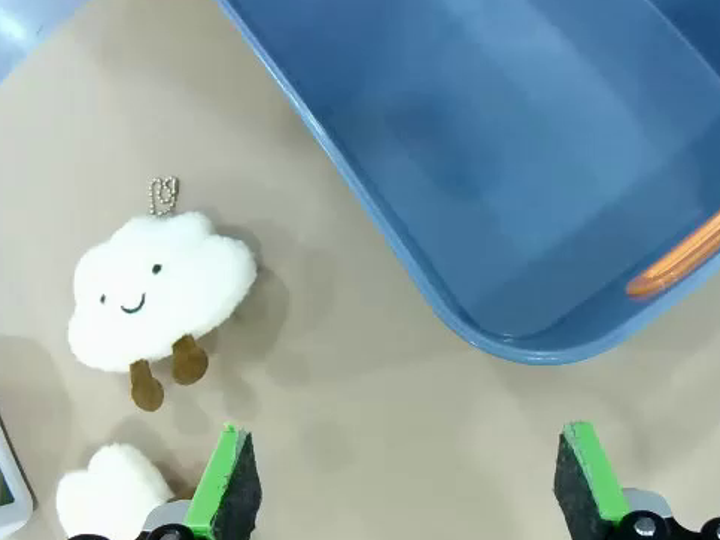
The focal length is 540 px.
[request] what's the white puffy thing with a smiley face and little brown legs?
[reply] it's a cloud-shaped plush keychain.
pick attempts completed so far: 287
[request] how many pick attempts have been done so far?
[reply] 287 pick attempts have been completed so far.
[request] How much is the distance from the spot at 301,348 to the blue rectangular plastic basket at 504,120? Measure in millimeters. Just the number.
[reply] 147
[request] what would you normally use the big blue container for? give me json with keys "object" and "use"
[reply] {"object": "blue plastic bin", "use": "holding or storing things"}
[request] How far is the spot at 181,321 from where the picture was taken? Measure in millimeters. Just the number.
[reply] 233
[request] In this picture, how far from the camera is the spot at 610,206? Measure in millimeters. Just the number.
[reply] 230
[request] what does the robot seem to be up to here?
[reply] it looks like it's getting ready to pick up items on the table, maybe to put them in the blue bin.
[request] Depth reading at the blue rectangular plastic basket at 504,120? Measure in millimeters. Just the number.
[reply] 248
